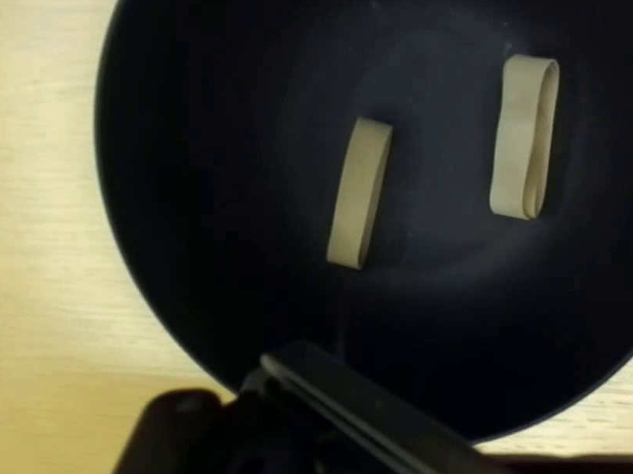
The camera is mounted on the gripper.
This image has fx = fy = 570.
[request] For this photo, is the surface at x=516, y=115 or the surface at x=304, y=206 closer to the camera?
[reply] the surface at x=516, y=115
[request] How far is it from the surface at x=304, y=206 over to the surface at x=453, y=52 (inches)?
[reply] 3.2 in
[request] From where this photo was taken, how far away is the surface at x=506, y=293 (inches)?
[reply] 7.9 in
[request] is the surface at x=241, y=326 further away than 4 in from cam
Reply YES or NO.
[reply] YES
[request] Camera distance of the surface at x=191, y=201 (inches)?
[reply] 8.2 in
